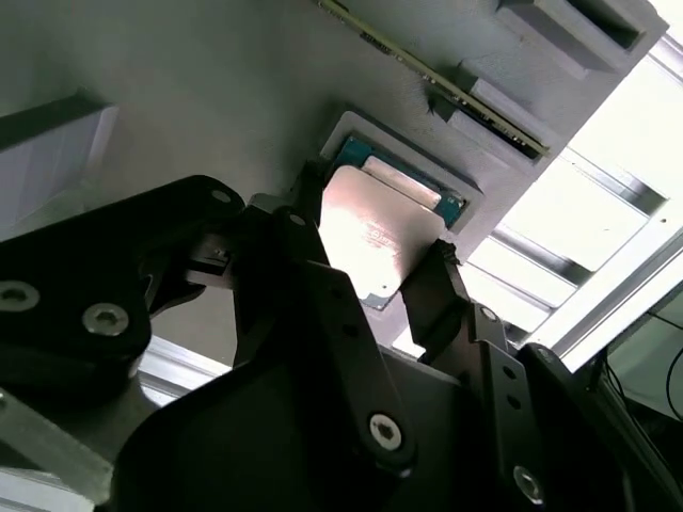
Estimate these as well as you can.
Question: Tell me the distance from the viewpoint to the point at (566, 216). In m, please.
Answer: 0.171m

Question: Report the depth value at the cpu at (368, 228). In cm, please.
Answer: 14.3cm

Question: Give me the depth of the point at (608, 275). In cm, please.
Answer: 18.5cm

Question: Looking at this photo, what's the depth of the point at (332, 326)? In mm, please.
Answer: 77mm

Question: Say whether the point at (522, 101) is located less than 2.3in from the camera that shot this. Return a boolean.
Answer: false

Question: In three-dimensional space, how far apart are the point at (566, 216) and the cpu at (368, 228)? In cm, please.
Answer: 8.7cm

